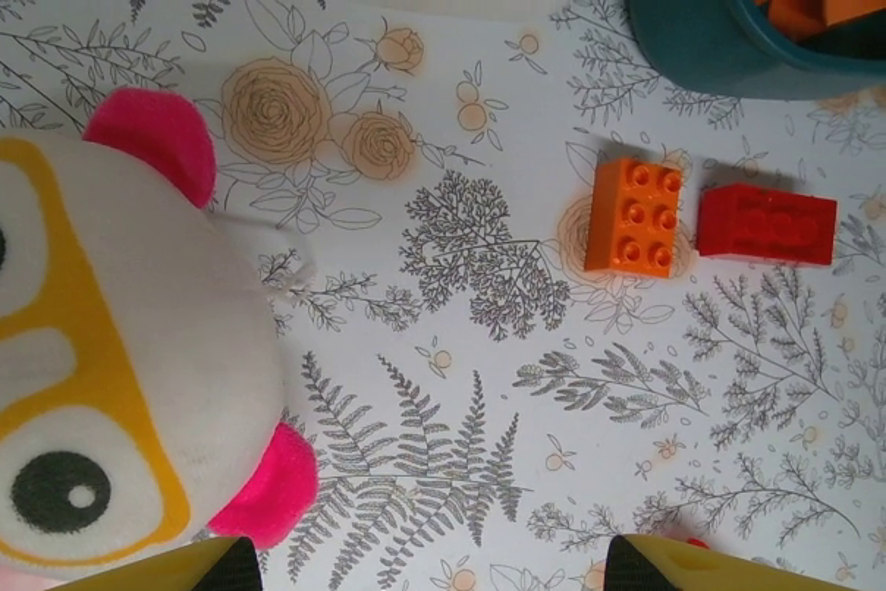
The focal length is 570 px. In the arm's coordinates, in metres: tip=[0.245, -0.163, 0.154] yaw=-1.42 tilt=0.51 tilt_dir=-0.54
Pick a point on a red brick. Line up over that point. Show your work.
Red brick: pixel (764, 223)
Where the gripper would land: (309, 420)
Offset right in the picture ≈ 0.206 m
Offset up in the picture ≈ 0.080 m
Picture right, in the arm's axes = (cos(yaw), sin(yaw)) = (cos(-1.42), sin(-1.42)) = (0.150, -0.989)
Picture up, in the arm's axes = (-sin(yaw), cos(yaw)) = (0.989, 0.150)
Move = offset right × picture right + offset up × picture up = 0.206 × (0.150, -0.989) + 0.080 × (0.989, 0.150) = (0.110, -0.192) m
New position = tip + move = (0.245, -0.163) + (0.110, -0.192) = (0.355, -0.355) m
Distance to move = √(0.110² + (-0.192)²) = 0.221 m
Lined up before moving (within 0.02 m)? 0.221 ≥ 0.02, so no
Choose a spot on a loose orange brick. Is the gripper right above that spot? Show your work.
Loose orange brick: pixel (632, 217)
Where the gripper would land: (309, 420)
Offset right in the picture ≈ 0.136 m
Offset up in the picture ≈ 0.081 m
Picture right, in the arm's axes = (cos(yaw), sin(yaw)) = (cos(-1.42), sin(-1.42)) = (0.150, -0.989)
Picture up, in the arm's axes = (-sin(yaw), cos(yaw)) = (0.989, 0.150)
Move = offset right × picture right + offset up × picture up = 0.136 × (0.150, -0.989) + 0.081 × (0.989, 0.150) = (0.101, -0.122) m
New position = tip + move = (0.245, -0.163) + (0.101, -0.122) = (0.346, -0.285) m
Distance to move = √(0.101² + (-0.122)²) = 0.158 m
Lined up (within 0.02 m)? 0.158 ≥ 0.02, so no
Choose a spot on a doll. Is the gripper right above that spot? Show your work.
Doll: pixel (79, 367)
Where the gripper would land: (309, 420)
Offset right in the picture ≈ -0.062 m
Offset up in the picture ≈ 0.031 m
Picture right, in the arm's axes = (cos(yaw), sin(yaw)) = (cos(-1.42), sin(-1.42)) = (0.150, -0.989)
Picture up, in the arm's axes = (-sin(yaw), cos(yaw)) = (0.989, 0.150)
Move = offset right × picture right + offset up × picture up = -0.062 × (0.150, -0.989) + 0.031 × (0.989, 0.150) = (0.021, 0.066) m
New position = tip + move = (0.245, -0.163) + (0.021, 0.066) = (0.266, -0.097) m
Distance to move = √(0.021² + 0.066²) = 0.069 m
Lined up (within 0.02 m)? 0.069 ≥ 0.02, so no
